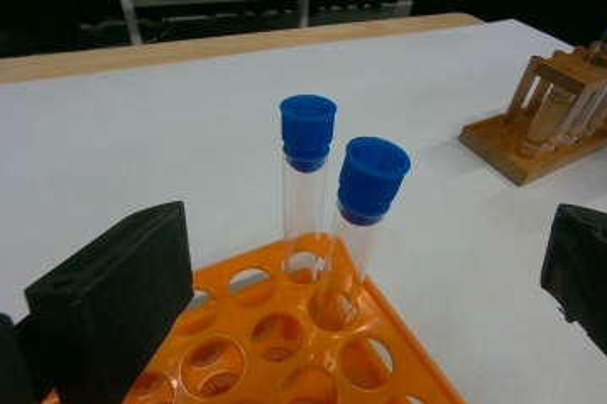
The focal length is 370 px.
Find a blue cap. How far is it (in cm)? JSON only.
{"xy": [308, 109], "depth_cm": 10.9}
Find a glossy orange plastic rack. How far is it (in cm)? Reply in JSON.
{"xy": [246, 354], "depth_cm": 12.1}
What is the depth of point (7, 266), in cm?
18.8
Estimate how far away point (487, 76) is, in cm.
42.1
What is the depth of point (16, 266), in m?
0.188
